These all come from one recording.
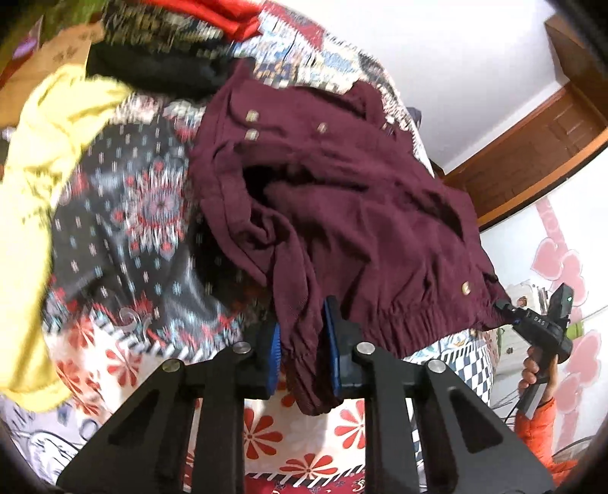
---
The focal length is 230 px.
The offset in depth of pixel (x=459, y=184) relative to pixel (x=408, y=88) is 21.3 inches.
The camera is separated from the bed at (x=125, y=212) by 6.8 inches.
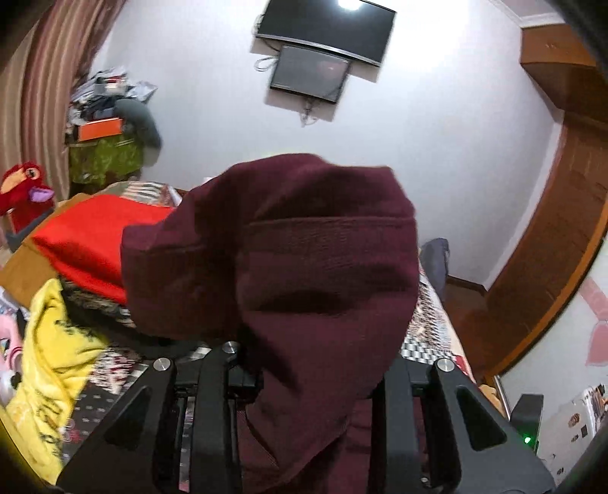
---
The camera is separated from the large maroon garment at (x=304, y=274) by 2.6 inches.
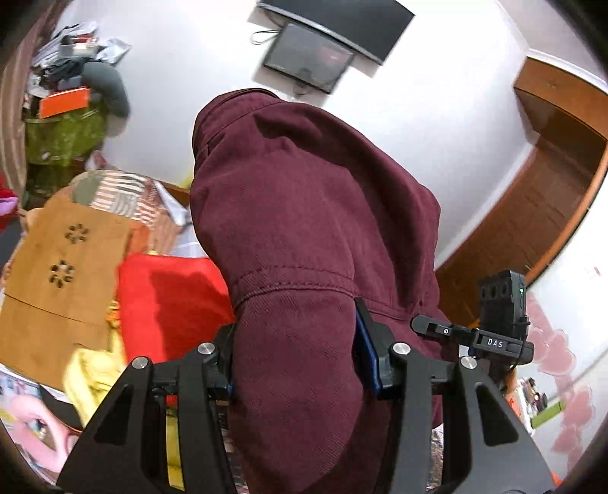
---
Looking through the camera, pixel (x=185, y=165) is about 49.1 inches away.
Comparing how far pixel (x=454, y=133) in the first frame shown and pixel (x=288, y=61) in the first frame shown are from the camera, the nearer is pixel (x=288, y=61) in the first frame shown.
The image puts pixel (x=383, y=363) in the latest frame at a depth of 3.0 inches.
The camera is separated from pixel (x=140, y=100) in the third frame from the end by 8.6 inches.
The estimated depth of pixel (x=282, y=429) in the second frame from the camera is 2.4 inches.
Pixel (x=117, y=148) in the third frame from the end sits 6.9 inches from the camera.
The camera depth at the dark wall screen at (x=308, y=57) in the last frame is 34.3 inches.
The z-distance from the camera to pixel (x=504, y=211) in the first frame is 37.8 inches.
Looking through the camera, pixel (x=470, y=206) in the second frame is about 55.2 inches away.
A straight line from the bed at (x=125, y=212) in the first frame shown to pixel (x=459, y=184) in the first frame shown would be 96.1 inches long.
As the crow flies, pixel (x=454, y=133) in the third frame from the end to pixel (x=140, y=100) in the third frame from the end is 90.6 inches.
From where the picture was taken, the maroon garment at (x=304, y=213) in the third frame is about 4.6 inches away.
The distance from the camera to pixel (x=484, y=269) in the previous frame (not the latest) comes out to 66.3 inches.
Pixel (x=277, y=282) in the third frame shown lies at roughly 3.7 inches from the camera.
